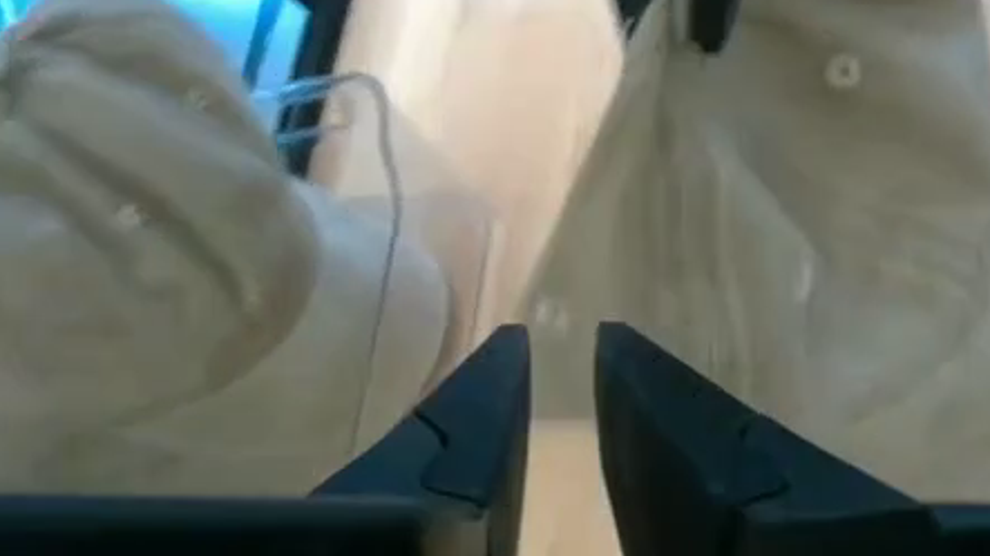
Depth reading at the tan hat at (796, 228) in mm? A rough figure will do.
Around 168 millimeters.
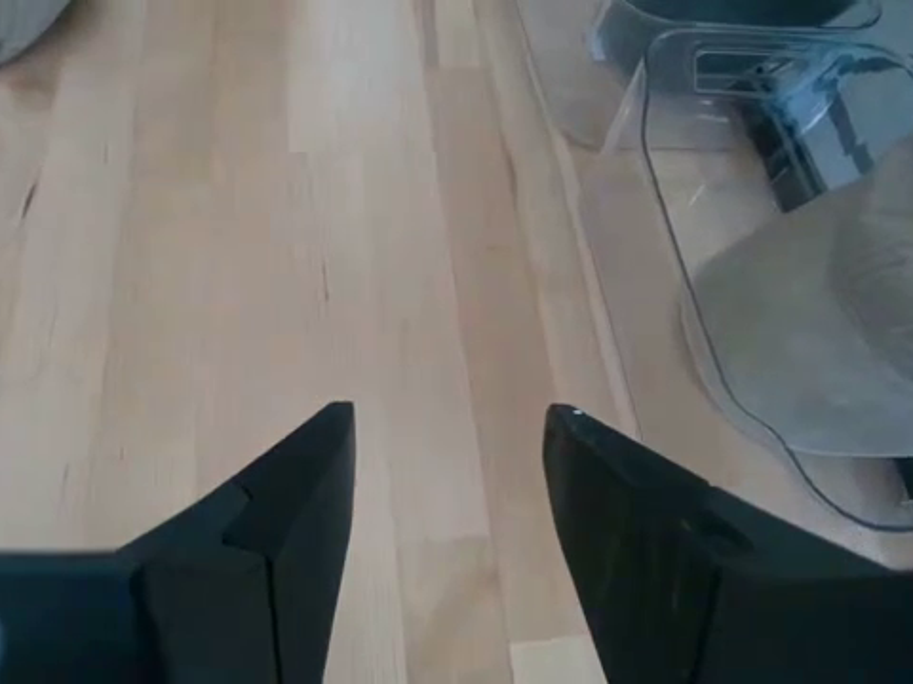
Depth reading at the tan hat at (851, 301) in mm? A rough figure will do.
Around 292 millimeters.
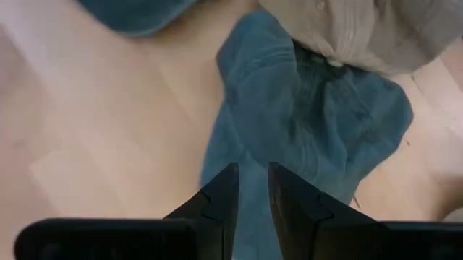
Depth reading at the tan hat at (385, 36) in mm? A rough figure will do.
Around 250 millimeters.
